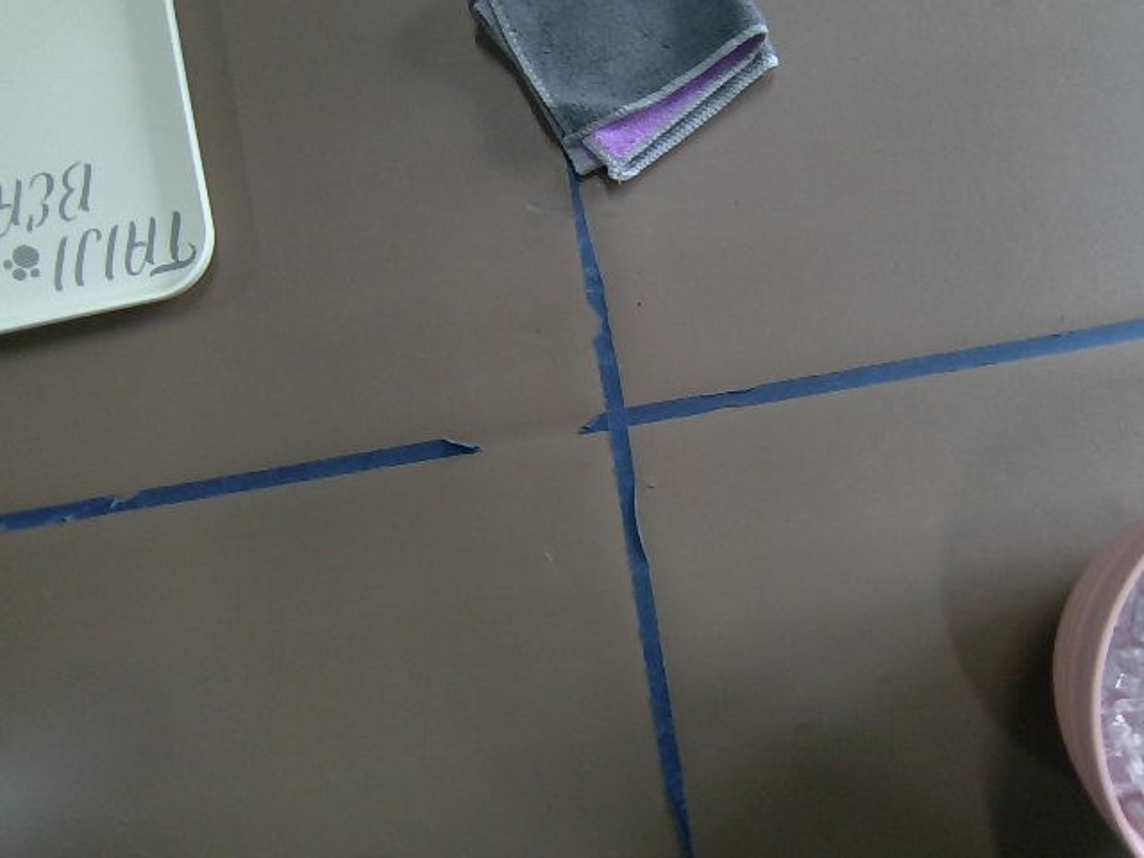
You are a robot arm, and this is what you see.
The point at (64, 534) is 0 millimeters above the table.
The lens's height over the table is 430 millimeters.
